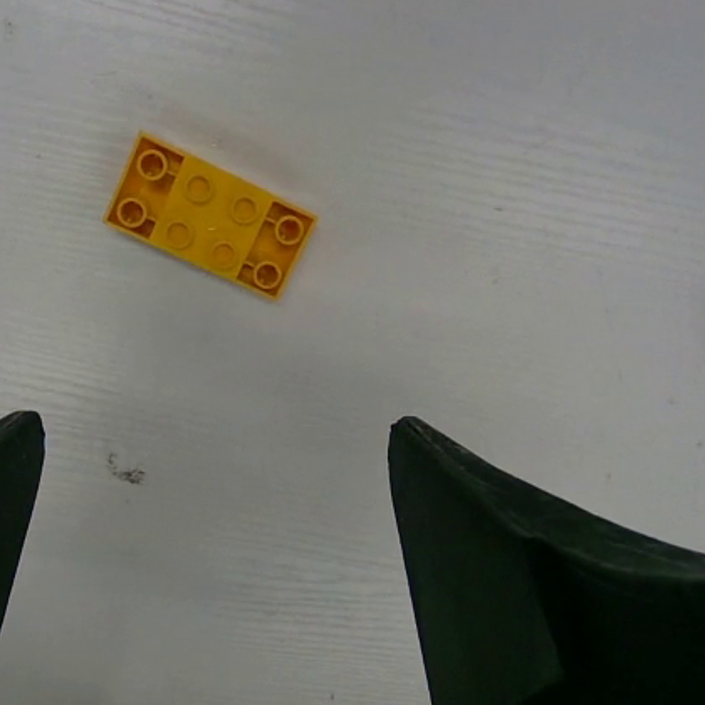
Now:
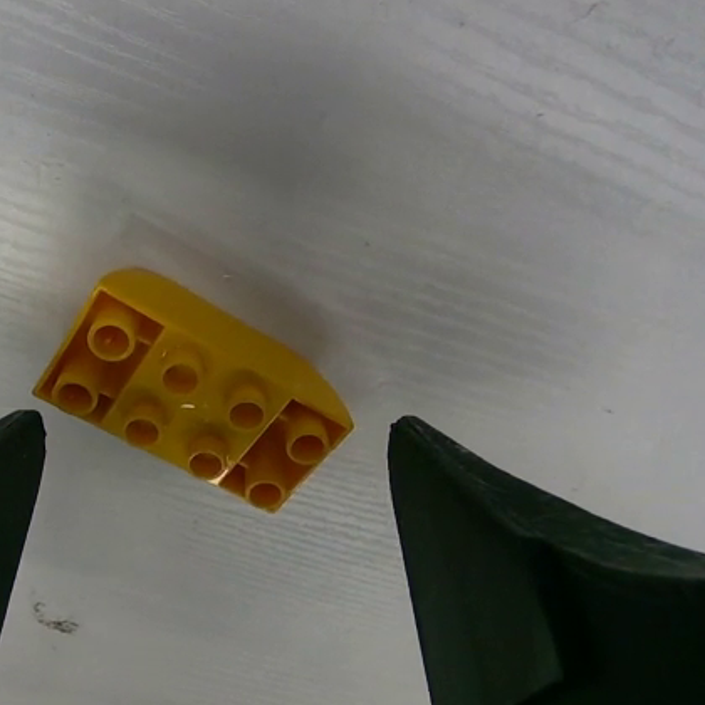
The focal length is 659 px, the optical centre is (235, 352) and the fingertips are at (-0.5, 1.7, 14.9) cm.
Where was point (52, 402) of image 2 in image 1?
[117, 221]
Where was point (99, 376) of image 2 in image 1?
[147, 194]
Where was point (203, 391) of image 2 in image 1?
[214, 201]
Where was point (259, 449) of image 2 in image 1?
[257, 241]
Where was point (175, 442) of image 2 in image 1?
[200, 246]
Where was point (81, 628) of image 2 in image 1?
[148, 477]
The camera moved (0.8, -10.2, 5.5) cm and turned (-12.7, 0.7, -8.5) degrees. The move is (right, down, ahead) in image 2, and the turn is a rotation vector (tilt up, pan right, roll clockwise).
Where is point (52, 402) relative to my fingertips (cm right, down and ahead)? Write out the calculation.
In image 1: (117, 221)
Lens distortion: small
Corrected for the turn = (117, 221) rotated by (12.7, -0.7, 8.5) degrees = (133, 41)
Parallax in y = 41 - 402 = -361 px
Pixels from centre = 41 - 352 = -311 px
Depth = (focal length * move down - pixels from centre * move ahead) / parallax = (659 * (-10.2) - (-311) * 5.5) / (-361) = (-6721.8 - (-1710.5)) / (-361) = -5011.3 / (-361) = 13.9 cm
Right of the camera = (x - centre x) * depth / focal length = (52 - 235) * 13.9 / 659 = -3.9 cm
Down from the camera = (y - centre y) * depth / focal length = (402 - 352) * 13.9 / 659 = 1.1 cm
From the fingertips = (right, down, depth) - fingertips = (-3.9, 1.1, 13.9) - (-0.5, 1.7, 14.9) = (-3.4, -0.6, -1.0) cm
Would the fingertips close on that exact spot? maybe
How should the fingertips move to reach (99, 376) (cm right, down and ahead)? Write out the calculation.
In image 1: (147, 194)
Lens distortion: small
Corrected for the turn = (147, 194) rotated by (12.7, -0.7, 8.5) degrees = (169, 15)
Parallax in y = 15 - 376 = -361 px
Pixels from centre = 15 - 352 = -337 px
Depth = (focal length * move down - pixels from centre * move ahead) / parallax = (659 * (-10.2) - (-337) * 5.5) / (-361) = (-6721.8 - (-1853.5)) / (-361) = -4868.3 / (-361) = 13.5 cm
Right of the camera = (x - centre x) * depth / focal length = (99 - 235) * 13.5 / 659 = -2.8 cm
Down from the camera = (y - centre y) * depth / focal length = (376 - 352) * 13.5 / 659 = 0.5 cm
From the fingertips = (right, down, depth) - fingertips = (-2.8, 0.5, 13.5) - (-0.5, 1.7, 14.9) = (-2.3, -1.2, -1.4) cm
Would the fingertips close on that exact spot? no
